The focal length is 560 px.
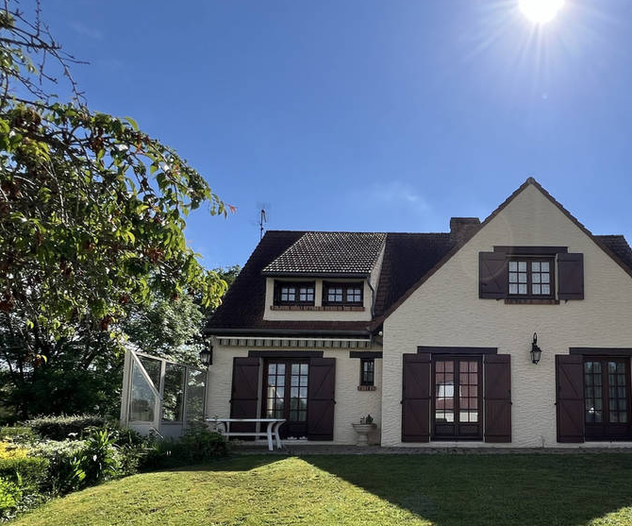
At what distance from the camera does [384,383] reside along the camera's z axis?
15570 mm

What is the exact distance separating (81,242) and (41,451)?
7642 mm

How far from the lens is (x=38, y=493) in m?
9.07

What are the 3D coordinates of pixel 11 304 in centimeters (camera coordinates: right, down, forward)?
(-259, 35, 460)

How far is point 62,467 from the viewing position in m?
10.0

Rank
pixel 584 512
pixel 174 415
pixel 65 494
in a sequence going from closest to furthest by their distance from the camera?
pixel 584 512 → pixel 65 494 → pixel 174 415

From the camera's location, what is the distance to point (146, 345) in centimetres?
2599

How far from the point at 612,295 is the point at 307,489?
35.4 ft

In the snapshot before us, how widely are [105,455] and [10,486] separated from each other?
2.42 m

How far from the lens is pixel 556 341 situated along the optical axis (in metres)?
15.7

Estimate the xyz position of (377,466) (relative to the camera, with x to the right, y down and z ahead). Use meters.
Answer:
(1.24, 4.16, 11.71)

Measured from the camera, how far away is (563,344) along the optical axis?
51.4ft

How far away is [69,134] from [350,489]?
7.27 metres

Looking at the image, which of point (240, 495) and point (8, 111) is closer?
point (8, 111)

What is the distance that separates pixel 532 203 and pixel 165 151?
13.9 meters

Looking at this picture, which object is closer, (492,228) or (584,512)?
(584,512)

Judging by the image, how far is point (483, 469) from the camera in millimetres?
11265

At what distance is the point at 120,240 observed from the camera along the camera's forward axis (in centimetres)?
458

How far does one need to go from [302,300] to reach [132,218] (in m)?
13.6

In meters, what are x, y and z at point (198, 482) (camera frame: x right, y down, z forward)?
(-2.11, 3.91, 9.92)

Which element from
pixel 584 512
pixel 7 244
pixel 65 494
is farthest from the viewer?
pixel 65 494

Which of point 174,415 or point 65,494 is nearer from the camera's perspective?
point 65,494

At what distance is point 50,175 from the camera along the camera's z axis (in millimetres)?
4730
